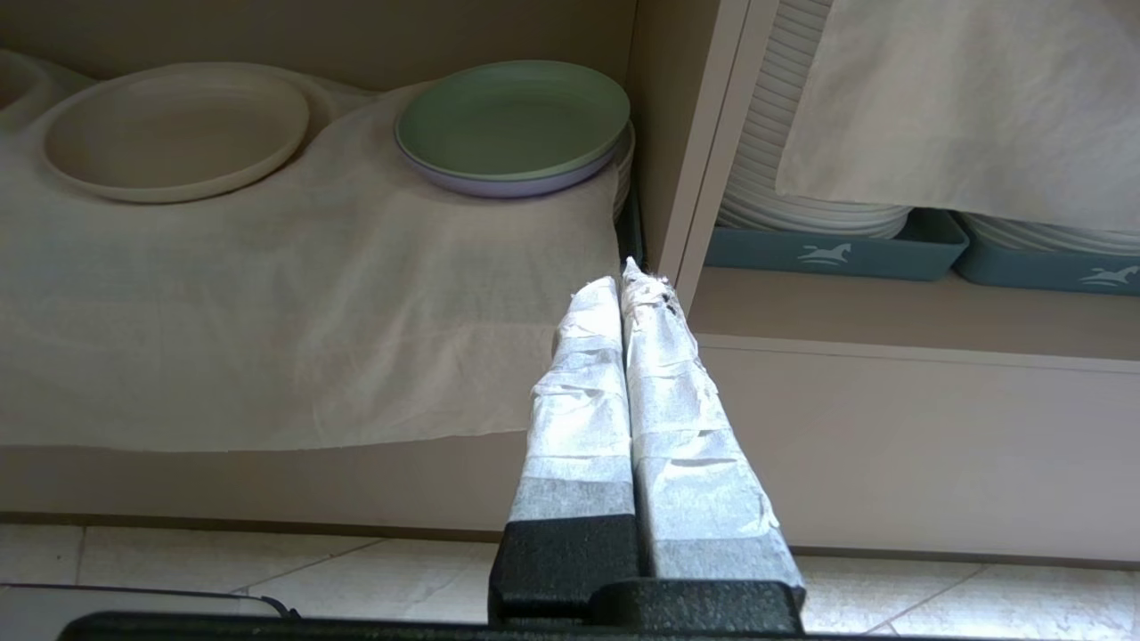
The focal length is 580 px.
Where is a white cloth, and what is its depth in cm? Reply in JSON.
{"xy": [318, 310], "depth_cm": 43.7}
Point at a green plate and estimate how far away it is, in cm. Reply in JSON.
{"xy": [520, 118], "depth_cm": 48.4}
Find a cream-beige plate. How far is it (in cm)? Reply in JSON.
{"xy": [172, 136], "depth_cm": 49.2}
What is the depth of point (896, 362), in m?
0.482
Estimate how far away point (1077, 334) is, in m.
0.483
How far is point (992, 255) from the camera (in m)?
0.497
